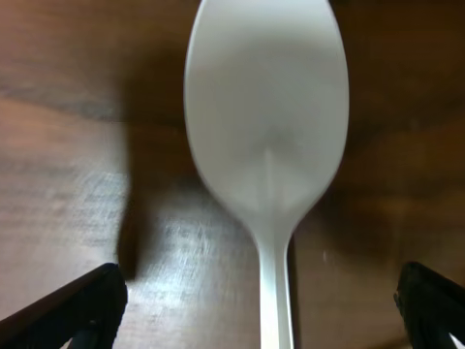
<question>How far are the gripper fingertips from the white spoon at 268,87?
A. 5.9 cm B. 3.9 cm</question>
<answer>A</answer>
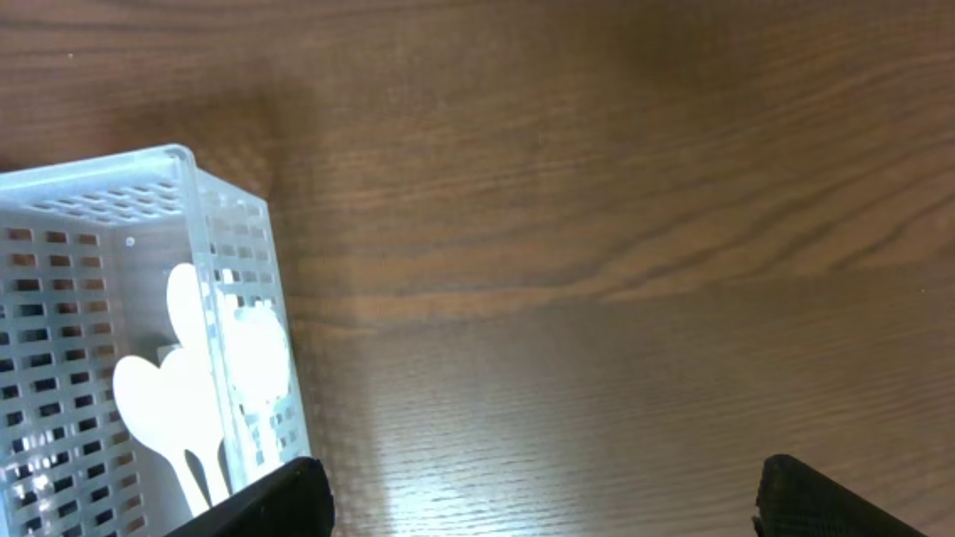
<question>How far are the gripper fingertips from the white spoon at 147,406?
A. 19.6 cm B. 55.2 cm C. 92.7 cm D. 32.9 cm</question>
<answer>D</answer>
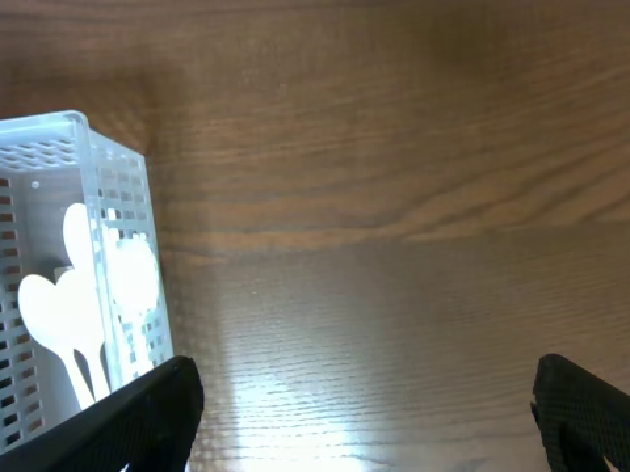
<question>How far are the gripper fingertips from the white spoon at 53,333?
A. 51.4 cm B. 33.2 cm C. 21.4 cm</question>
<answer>B</answer>
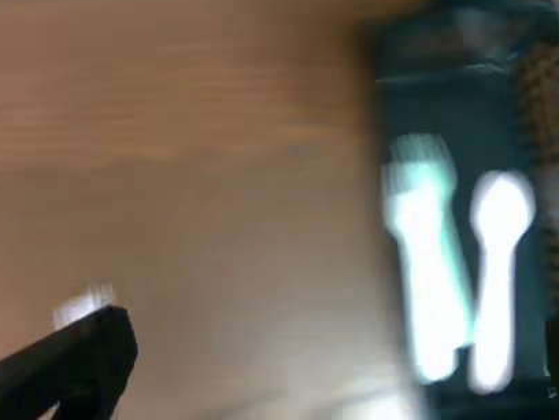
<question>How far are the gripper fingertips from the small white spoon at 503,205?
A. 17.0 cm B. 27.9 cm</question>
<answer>B</answer>
